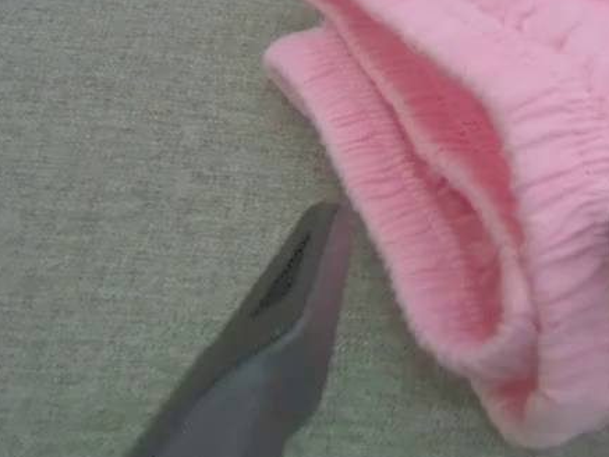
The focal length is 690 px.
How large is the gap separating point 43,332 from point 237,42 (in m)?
0.082

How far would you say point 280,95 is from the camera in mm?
168

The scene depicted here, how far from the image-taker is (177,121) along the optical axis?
0.164 m

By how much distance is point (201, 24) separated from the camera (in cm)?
18.2

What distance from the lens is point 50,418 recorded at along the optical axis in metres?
0.130

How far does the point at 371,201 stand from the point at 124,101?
6.3cm

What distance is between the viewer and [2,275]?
0.473 feet

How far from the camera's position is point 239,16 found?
0.183 metres

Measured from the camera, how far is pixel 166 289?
0.142m

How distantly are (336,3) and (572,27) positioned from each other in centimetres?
6.0

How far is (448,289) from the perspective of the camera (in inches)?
5.26

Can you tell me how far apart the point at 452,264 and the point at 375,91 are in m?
0.046

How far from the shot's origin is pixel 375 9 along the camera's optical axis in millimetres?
153

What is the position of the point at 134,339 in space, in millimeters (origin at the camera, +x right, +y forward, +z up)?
(-30, 137, -20)

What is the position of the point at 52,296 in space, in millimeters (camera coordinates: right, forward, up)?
(-46, 142, -12)

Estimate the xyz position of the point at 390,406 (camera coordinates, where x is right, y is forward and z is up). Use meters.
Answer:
(0.016, 0.129, -0.032)

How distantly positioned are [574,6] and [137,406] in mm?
139
